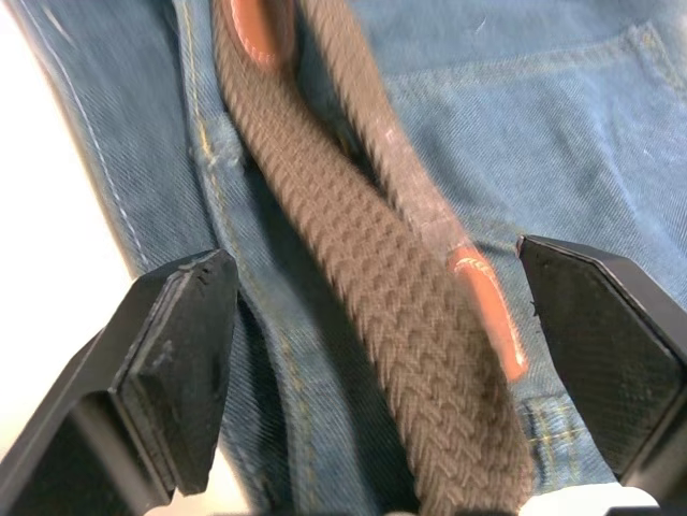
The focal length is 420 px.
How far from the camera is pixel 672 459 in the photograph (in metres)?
0.06

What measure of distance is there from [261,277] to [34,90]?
9.8cm

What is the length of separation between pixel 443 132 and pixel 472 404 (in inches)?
4.24

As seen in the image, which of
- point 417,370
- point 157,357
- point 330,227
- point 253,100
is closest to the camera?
point 157,357

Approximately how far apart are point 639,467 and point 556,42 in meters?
0.20

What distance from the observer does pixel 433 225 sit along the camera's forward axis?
0.12 metres

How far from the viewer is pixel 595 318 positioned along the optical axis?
73 mm

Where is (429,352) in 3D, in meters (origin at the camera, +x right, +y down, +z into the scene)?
(0.017, 0.020, 0.084)

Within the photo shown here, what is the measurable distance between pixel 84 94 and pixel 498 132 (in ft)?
0.49

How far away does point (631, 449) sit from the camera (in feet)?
0.22

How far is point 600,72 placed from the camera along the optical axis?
205mm

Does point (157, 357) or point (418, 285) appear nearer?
point (157, 357)

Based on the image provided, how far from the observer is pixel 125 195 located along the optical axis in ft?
0.42

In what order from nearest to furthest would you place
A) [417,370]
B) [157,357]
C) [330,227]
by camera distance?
[157,357] → [417,370] → [330,227]

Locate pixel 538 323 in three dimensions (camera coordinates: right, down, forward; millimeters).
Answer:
(58, 21, 126)

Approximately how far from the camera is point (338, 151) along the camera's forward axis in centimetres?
12.0

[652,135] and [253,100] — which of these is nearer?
[253,100]

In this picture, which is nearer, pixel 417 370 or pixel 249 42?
pixel 417 370

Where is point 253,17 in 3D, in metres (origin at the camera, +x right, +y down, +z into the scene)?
(-0.028, -0.074, 0.133)

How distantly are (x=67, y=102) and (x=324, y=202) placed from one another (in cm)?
9.6

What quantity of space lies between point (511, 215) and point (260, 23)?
0.11m

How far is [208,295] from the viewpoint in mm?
81

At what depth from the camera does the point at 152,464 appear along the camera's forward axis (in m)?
0.06
